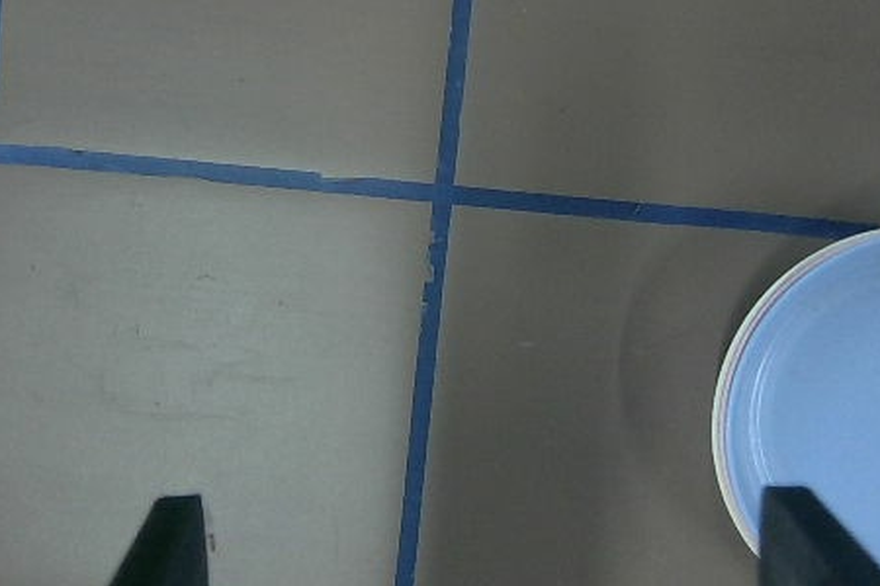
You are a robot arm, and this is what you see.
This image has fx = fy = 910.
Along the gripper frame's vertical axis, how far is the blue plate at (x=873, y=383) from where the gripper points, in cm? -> Move the gripper 8.0 centimetres down.
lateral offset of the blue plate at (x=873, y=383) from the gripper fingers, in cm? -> Maybe 22.8 centimetres to the right.
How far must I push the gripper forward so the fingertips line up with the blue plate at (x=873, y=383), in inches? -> 12.0 inches more.
